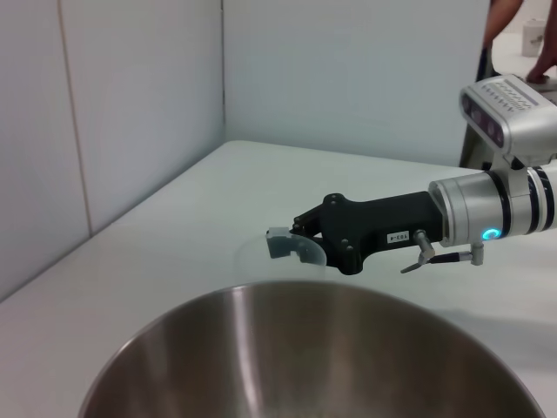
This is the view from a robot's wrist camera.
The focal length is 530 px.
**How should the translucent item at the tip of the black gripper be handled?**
It should be held gently and steadily, as too much force might deform or damage it.

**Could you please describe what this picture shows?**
A robotic arm with a black gripper holds a translucent item above a white surface, with a brownish-grey metallic rounded object in the foreground and part of a person in the background.

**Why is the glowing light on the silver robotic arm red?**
The light is blue, not red.

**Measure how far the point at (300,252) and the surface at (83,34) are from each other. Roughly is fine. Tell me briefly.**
The distance is about 12in.

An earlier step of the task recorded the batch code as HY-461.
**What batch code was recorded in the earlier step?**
The recorded batch code was HY-461.

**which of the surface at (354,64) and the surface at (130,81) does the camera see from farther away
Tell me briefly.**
My answer is the surface at (354,64).

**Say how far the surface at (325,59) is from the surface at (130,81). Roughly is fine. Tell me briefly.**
Around 13in, point to point.

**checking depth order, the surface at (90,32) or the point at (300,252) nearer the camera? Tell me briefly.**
It looks like the point at (300,252) is nearer.

